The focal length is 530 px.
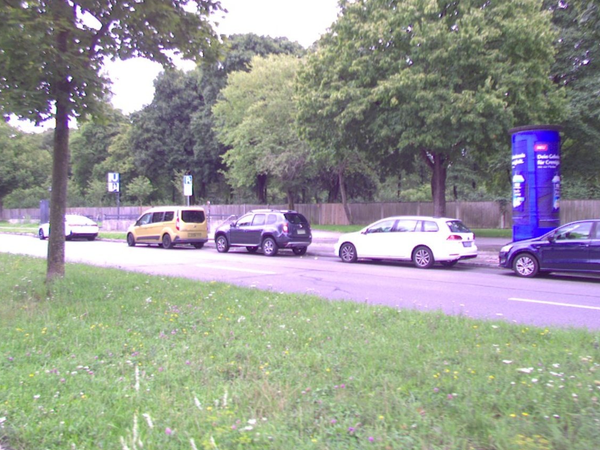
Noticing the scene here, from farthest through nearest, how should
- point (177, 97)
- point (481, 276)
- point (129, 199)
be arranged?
point (129, 199) → point (177, 97) → point (481, 276)

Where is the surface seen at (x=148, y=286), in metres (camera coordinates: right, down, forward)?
(-2.60, 1.02, 9.25)

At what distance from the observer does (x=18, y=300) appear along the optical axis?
7.70 m

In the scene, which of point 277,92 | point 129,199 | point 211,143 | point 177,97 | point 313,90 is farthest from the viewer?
point 129,199

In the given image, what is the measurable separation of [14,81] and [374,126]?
574 inches

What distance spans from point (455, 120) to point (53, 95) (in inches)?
585

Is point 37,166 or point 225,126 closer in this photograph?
point 225,126

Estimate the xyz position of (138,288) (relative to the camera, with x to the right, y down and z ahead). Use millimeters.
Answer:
(-2739, 1036, 9125)

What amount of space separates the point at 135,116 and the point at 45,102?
58197 millimetres

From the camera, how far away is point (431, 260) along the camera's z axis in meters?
14.5

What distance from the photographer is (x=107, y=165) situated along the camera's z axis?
70510mm

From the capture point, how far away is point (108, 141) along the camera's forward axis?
7599cm

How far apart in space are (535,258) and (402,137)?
8770 mm

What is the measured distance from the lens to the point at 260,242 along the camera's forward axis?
19566mm

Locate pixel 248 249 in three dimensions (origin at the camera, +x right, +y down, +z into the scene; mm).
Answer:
(-1913, 861, 19740)

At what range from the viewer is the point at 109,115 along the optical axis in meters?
9.71

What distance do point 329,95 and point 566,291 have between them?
1395 cm

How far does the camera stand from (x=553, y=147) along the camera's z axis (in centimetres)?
1549

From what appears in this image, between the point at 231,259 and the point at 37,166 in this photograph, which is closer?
the point at 231,259

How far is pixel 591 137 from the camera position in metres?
31.9

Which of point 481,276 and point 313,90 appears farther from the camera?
point 313,90

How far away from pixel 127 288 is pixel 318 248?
48.8 ft

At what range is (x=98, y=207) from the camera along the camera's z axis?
2788 inches
